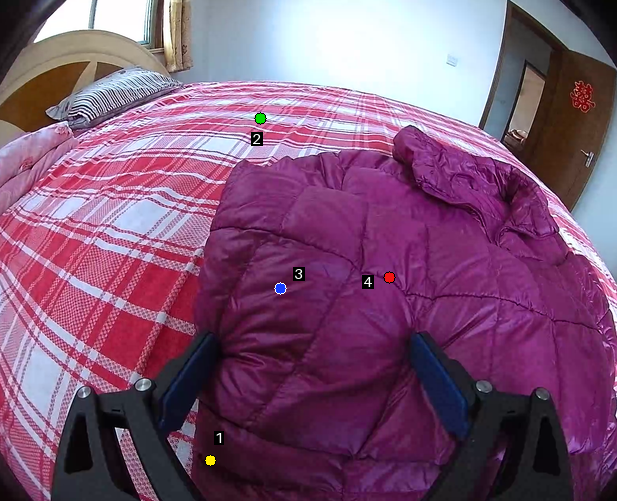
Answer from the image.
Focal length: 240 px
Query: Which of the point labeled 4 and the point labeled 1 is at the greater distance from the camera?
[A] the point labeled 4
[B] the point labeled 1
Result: A
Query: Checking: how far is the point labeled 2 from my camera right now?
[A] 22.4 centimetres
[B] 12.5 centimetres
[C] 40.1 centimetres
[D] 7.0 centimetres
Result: C
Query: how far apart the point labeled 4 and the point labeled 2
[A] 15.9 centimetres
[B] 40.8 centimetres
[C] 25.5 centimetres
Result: B
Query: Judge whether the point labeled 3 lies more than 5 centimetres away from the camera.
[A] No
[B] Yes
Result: B
